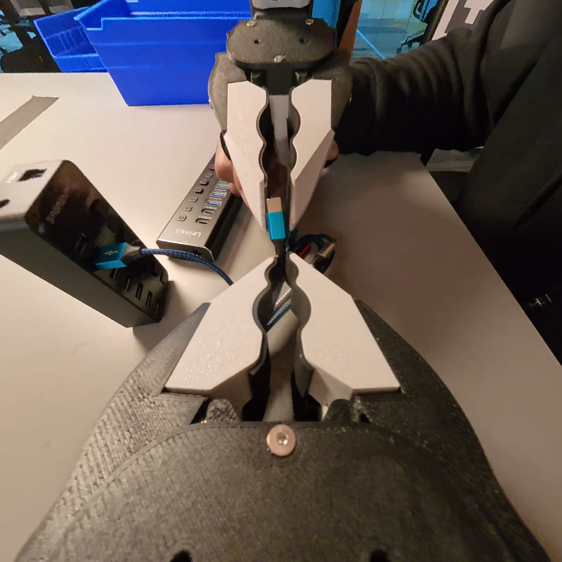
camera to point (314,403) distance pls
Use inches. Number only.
6.1
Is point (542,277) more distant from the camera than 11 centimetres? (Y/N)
Y
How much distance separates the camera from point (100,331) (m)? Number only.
0.181
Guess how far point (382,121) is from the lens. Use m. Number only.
0.275
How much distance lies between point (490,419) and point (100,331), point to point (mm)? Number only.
279
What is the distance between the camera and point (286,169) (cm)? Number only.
20.3
